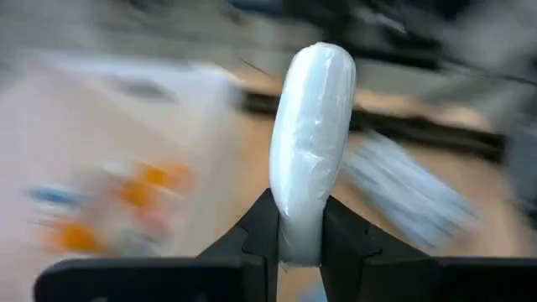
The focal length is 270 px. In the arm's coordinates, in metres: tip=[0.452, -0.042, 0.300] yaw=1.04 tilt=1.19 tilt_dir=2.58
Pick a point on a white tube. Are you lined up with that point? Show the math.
White tube: at (310, 133)
Going straight down, the gripper lands at: (295, 201)
Error right in the picture ≈ 0.001 m
Error up in the picture ≈ 0.003 m
Picture right, in the arm's axes = (cos(yaw), sin(yaw)) = (cos(1.04), sin(1.04)) = (0.506, 0.862)
Picture up, in the arm's axes = (-sin(yaw), cos(yaw)) = (-0.862, 0.506)
Move = error right × picture right + error up × picture up = 0.001 × (0.506, 0.862) + 0.003 × (-0.862, 0.506) = (-0.002, 0.002) m
New position = tip + move = (0.452, -0.042) + (-0.002, 0.002) = (0.450, -0.040) m
Distance to move = √((-0.002)² + 0.002²) = 0.003 m
Lined up (within 0.02 m)? 0.003 < 0.02, so yes
